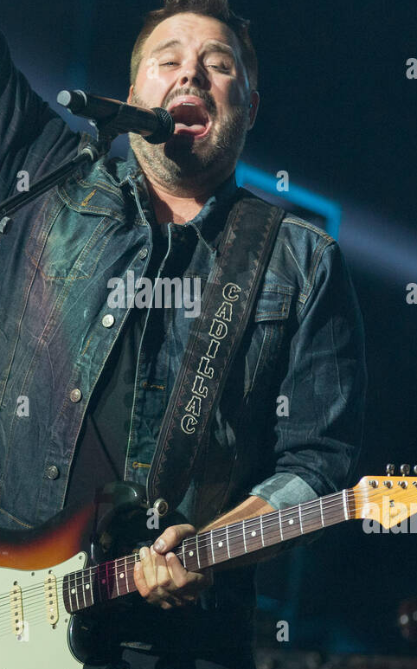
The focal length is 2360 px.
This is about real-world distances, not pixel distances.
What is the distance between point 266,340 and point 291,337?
0.06 metres

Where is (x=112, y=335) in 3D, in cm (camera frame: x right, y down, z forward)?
(-22, 0, 548)

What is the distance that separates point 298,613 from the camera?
21.6ft

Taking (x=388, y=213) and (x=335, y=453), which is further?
(x=388, y=213)

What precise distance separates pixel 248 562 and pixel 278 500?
0.16 meters

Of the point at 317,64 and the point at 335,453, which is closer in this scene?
the point at 335,453

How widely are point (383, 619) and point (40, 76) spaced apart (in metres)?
1.74

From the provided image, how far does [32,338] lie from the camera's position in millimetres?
5609

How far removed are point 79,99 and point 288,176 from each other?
1618 mm

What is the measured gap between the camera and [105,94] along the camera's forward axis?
6183 mm

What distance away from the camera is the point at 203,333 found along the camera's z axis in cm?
546

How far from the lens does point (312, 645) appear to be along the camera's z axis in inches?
260

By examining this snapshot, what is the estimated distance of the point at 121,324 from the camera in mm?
5501

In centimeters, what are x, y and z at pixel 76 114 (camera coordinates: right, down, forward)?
(-26, -43, 466)

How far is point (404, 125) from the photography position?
622 cm

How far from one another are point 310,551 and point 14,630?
1.78 m

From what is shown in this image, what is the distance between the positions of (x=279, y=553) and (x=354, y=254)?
52.7 inches

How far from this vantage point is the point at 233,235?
5628 millimetres

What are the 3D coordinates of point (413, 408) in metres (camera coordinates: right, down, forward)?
(0.54, 0.19, 6.26)

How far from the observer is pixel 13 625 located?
507cm
